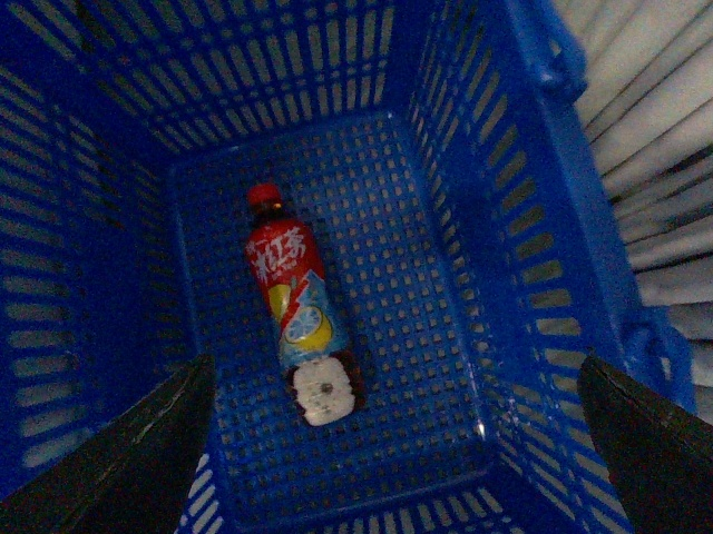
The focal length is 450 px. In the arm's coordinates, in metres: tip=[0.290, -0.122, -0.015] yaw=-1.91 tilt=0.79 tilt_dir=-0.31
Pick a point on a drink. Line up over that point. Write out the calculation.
Drink: at (295, 317)
Spot straight below the gripper: (373, 386)
Error right in the picture ≈ -0.065 m
Error up in the picture ≈ 0.055 m
Picture right, in the arm's axes = (cos(yaw), sin(yaw)) = (cos(-1.91), sin(-1.91)) = (-0.333, -0.943)
Picture up, in the arm's axes = (-sin(yaw), cos(yaw)) = (0.943, -0.333)
Move = error right × picture right + error up × picture up = -0.065 × (-0.333, -0.943) + 0.055 × (0.943, -0.333) = (0.074, 0.043) m
Target = tip + move = (0.290, -0.122) + (0.074, 0.043) = (0.364, -0.079) m
Distance to move = √(0.074² + 0.043²) = 0.086 m
Lined up to begin with (within 0.02 m)? 0.086 ≥ 0.02, so no
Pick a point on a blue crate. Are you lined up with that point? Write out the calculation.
Blue crate: at (468, 167)
Spot straight below the gripper: (373, 386)
Error right in the picture ≈ 0.066 m
Error up in the picture ≈ 0.153 m
Picture right, in the arm's axes = (cos(yaw), sin(yaw)) = (cos(-1.91), sin(-1.91)) = (-0.333, -0.943)
Picture up, in the arm's axes = (-sin(yaw), cos(yaw)) = (0.943, -0.333)
Move = error right × picture right + error up × picture up = 0.066 × (-0.333, -0.943) + 0.153 × (0.943, -0.333) = (0.122, -0.113) m
Target = tip + move = (0.290, -0.122) + (0.122, -0.113) = (0.412, -0.235) m
Distance to move = √(0.122² + (-0.113)²) = 0.166 m
Lined up (within 0.02 m)? 0.166 ≥ 0.02, so no
